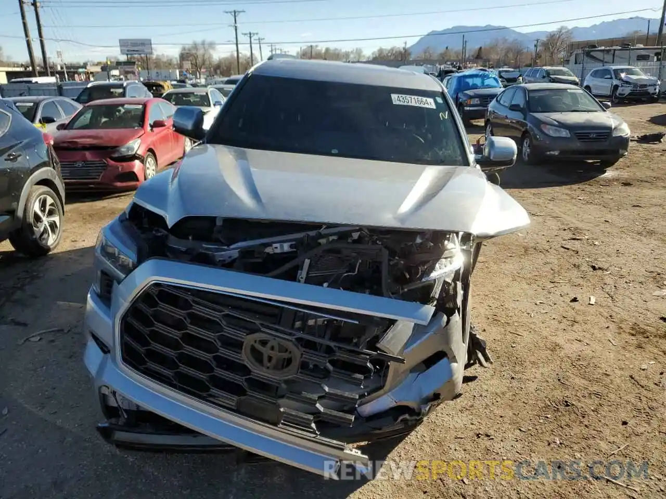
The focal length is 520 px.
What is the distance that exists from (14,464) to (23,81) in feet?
101

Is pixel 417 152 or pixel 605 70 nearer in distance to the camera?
pixel 417 152

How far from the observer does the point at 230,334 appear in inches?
81.4

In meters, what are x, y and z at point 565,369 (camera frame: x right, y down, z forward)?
(1.60, 0.83, 3.54)

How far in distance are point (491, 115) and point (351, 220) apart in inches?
455

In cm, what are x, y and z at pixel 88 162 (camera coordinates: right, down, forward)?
(-375, -133, 791)

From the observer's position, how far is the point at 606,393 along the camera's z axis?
130 inches

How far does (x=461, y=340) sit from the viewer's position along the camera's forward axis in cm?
228

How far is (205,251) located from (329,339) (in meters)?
0.72

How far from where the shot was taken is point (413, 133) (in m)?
3.79

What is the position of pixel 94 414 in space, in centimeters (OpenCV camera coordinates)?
(-137, 94, 296)

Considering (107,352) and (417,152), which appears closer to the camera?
(107,352)

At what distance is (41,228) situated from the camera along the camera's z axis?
18.0 ft

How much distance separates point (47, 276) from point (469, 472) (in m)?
4.26

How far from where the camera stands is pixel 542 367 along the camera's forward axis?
357 cm

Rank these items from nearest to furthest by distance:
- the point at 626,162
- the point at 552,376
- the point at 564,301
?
1. the point at 552,376
2. the point at 564,301
3. the point at 626,162

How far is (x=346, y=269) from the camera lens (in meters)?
2.34

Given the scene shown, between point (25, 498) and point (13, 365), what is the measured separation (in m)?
1.35

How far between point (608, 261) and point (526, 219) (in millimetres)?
3250

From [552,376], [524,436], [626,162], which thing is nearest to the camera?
[524,436]

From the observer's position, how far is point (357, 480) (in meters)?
2.47

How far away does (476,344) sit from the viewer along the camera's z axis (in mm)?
2861

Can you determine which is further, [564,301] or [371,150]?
[564,301]
